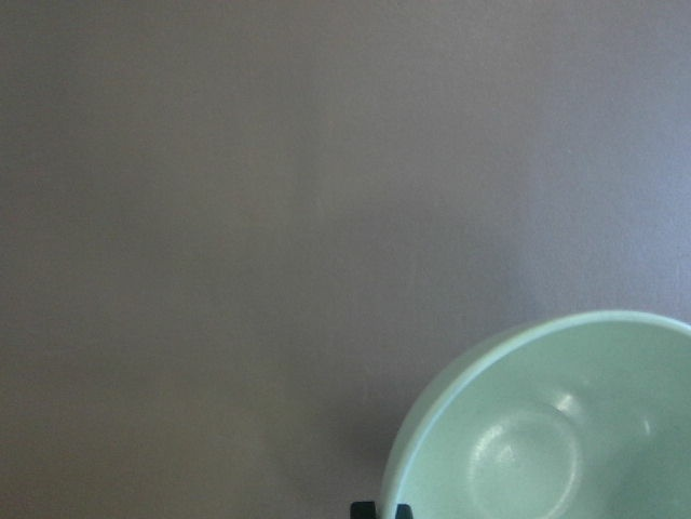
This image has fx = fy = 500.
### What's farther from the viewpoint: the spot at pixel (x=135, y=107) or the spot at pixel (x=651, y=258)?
spot at pixel (x=651, y=258)

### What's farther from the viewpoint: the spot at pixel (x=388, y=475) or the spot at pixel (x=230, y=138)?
spot at pixel (x=230, y=138)

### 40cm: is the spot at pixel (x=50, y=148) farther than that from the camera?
No

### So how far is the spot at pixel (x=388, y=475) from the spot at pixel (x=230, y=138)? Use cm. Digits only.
14.3

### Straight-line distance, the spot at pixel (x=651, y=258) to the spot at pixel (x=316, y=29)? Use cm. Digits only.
19.0

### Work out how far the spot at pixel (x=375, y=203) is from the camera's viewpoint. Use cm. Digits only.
21.7

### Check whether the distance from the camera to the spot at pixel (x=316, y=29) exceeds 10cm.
Yes

